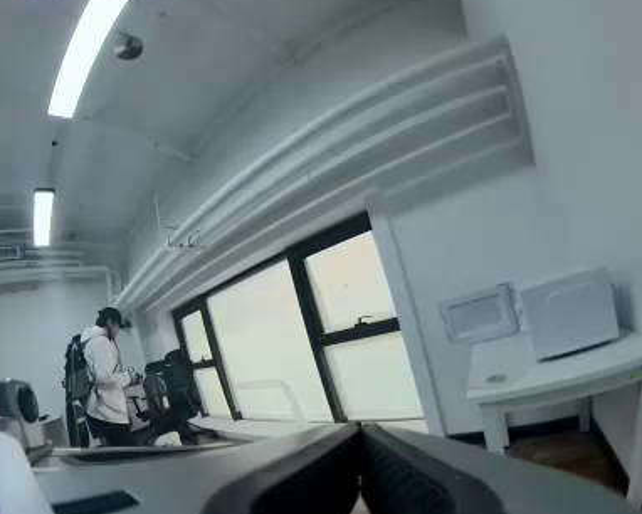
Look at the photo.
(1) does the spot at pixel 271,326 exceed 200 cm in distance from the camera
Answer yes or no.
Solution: yes
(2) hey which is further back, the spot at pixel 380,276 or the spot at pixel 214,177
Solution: spot at pixel 214,177
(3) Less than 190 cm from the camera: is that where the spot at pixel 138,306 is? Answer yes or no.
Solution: no
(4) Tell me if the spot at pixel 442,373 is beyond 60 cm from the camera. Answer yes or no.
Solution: yes
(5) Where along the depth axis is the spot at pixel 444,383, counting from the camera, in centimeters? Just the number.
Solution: 129
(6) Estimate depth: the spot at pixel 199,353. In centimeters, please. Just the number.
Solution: 341
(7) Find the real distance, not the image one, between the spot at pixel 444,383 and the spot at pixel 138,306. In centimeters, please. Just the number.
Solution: 455
